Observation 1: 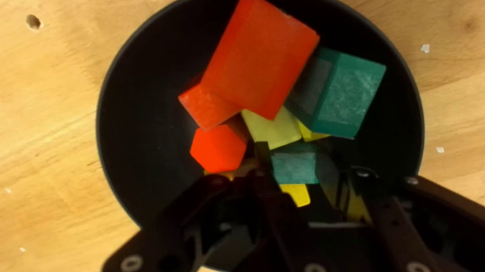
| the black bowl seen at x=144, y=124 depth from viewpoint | 19.0 cm. |
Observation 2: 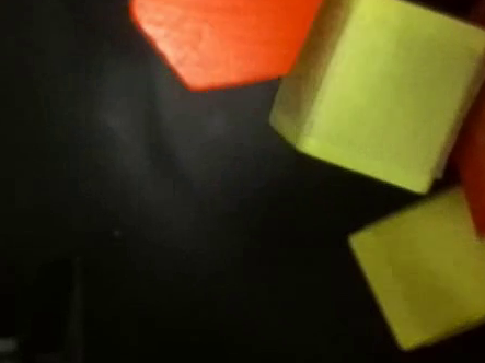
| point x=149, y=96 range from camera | 18.4 cm. |
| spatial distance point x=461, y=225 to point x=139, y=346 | 7.4 cm. |
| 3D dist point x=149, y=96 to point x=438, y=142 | 6.5 cm. |
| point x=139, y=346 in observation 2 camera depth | 16.5 cm. |
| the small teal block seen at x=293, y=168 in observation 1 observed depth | 17.3 cm. |
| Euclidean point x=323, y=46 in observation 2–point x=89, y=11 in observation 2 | 5.0 cm. |
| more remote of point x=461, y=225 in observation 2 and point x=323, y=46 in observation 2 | Point x=461, y=225 in observation 2. |
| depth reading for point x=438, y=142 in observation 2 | 15.8 cm. |
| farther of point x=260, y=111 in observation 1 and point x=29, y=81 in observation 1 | Point x=29, y=81 in observation 1. |
